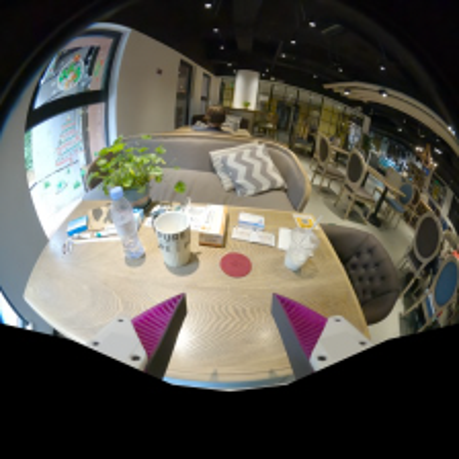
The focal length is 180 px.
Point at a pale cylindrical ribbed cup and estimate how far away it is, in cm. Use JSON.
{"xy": [173, 238], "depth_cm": 40.2}
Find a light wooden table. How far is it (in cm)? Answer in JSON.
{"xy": [236, 308], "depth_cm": 40.0}
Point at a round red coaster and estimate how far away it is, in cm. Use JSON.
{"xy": [236, 265], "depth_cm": 50.9}
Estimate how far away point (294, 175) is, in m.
1.299
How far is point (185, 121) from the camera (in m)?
3.768
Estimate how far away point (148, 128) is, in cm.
214.3
